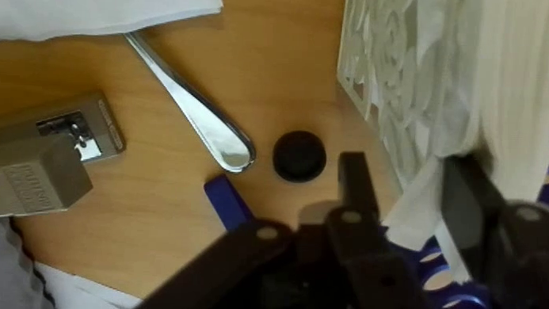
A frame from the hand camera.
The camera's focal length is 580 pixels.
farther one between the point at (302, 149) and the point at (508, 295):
The point at (302, 149).
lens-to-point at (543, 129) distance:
156 millimeters.
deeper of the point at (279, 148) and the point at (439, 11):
The point at (279, 148).
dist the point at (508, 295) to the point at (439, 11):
81 millimeters.
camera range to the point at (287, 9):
298 millimeters.
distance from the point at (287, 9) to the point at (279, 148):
81 millimeters.
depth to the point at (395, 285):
96 millimeters.
